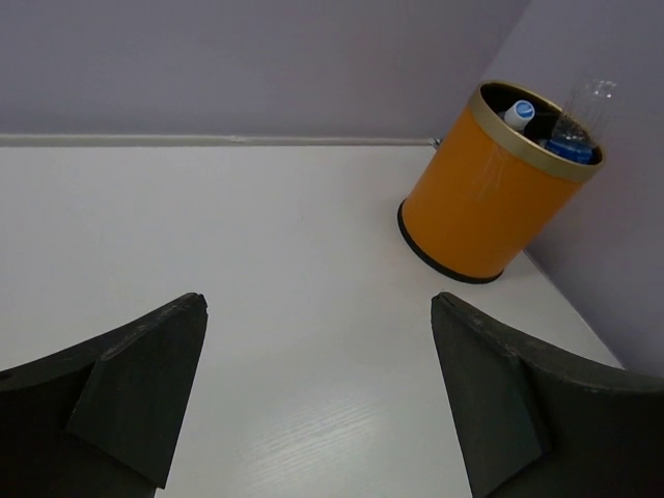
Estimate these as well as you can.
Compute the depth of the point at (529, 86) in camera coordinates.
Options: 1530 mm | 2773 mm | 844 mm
844 mm
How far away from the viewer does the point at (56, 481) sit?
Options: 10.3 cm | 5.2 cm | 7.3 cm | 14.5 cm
7.3 cm
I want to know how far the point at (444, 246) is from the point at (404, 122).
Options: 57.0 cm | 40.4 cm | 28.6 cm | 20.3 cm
40.4 cm
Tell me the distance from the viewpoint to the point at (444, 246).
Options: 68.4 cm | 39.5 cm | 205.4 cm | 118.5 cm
68.4 cm
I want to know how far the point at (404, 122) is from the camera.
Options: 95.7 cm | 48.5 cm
95.7 cm
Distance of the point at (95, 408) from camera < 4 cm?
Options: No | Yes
No
